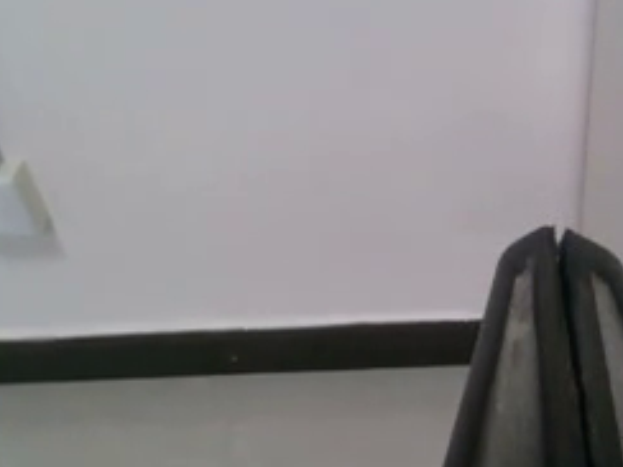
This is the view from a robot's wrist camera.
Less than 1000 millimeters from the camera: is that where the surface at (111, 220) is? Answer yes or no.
yes
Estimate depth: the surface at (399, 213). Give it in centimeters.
72.5 centimeters
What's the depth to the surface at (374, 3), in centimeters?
61.7 centimeters
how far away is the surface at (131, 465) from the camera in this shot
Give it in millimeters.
803 millimeters
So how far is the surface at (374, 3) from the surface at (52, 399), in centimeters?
51.2 centimeters
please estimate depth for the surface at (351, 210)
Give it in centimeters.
73.0 centimeters
